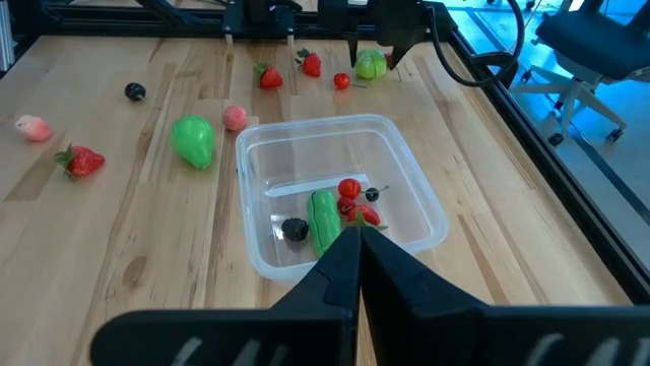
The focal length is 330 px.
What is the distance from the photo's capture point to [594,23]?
6.034ft

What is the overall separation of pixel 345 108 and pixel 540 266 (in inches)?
12.39

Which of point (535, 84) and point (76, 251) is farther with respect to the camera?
point (535, 84)

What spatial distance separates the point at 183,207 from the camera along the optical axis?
0.352 metres

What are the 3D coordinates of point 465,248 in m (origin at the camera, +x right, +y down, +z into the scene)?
(0.143, 0.068, 0.351)

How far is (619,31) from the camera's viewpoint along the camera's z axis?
180.4cm

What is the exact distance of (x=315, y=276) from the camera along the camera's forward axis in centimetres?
7.1

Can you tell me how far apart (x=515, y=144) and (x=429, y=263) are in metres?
0.249

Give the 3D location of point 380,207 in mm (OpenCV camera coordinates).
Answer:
(55, 26, 371)

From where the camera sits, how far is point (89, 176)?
366 mm

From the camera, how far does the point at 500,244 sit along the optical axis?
1.175ft

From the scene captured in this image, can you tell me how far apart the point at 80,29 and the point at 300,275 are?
1.940 feet

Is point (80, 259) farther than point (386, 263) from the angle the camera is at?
Yes

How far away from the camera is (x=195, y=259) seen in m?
0.315

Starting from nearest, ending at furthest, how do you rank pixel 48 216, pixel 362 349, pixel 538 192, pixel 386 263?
1. pixel 386 263
2. pixel 362 349
3. pixel 48 216
4. pixel 538 192

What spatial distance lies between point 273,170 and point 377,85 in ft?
0.812

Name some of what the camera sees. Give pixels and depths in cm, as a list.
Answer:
- tupperware (412, 183): 33.1 cm

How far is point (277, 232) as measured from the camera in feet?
1.126
